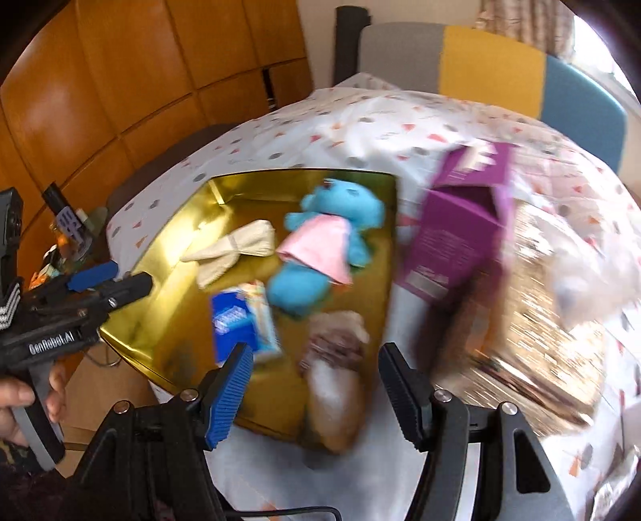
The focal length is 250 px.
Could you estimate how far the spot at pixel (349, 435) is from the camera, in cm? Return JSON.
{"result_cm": 12.9}

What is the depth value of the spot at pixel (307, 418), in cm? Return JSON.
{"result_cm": 15.2}

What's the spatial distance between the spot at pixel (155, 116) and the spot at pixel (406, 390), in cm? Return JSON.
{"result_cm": 115.8}

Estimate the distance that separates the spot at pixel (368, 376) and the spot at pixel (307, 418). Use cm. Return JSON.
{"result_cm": 5.2}

